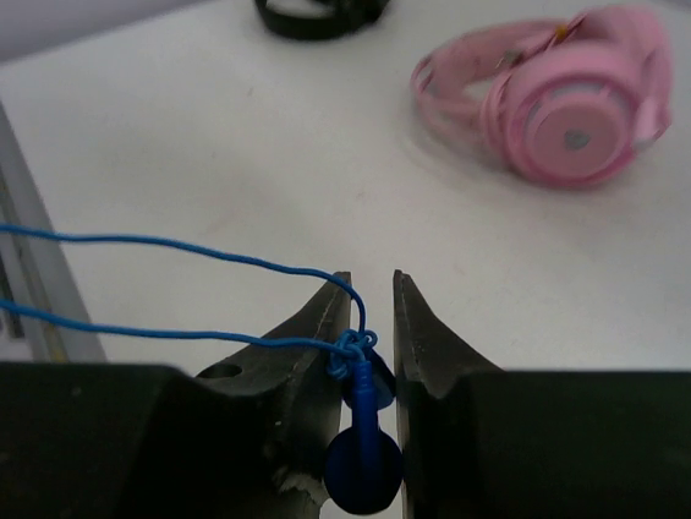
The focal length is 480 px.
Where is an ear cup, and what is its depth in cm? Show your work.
Location: (564, 130)
Opposite edges: (555, 182), (574, 43)
Apparent span = √((574 − 555)² + (182 − 43)²) = 140 px
Physical span ≈ 9.7 cm
Distance from the camera = focal length × physical span / apparent span = 480 × 9.7 / 140 = 33.3 cm
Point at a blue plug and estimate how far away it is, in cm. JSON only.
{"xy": [362, 475], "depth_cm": 9.5}
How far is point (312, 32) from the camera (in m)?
0.539
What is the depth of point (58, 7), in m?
0.575
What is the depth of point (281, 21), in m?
0.537
